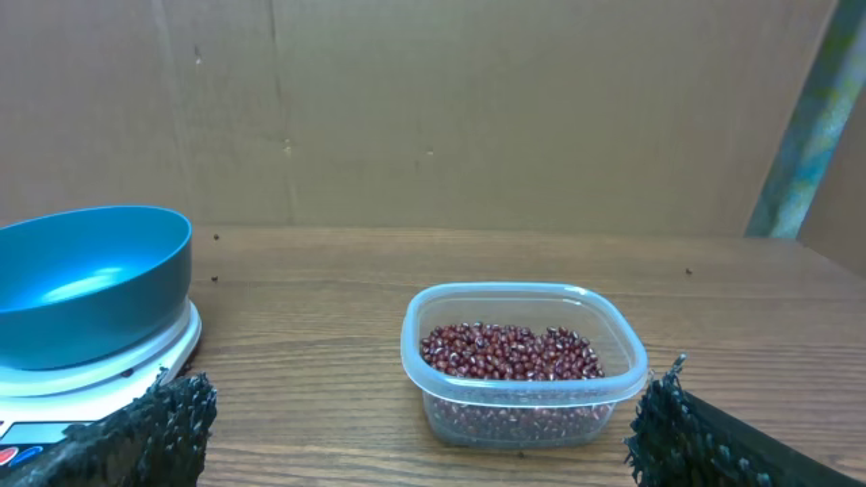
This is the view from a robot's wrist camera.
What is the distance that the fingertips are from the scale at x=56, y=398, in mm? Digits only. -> 333
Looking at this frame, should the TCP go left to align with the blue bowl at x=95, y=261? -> Yep.
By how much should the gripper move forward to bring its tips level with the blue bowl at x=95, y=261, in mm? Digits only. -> 278
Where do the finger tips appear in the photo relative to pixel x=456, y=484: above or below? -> Above.
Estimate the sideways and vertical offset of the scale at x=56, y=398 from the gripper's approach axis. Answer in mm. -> 256 to the left and 150 down
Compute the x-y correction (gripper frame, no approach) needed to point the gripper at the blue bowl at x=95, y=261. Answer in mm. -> 306 to the left and 110 down
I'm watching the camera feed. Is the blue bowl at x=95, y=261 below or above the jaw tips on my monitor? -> Above.
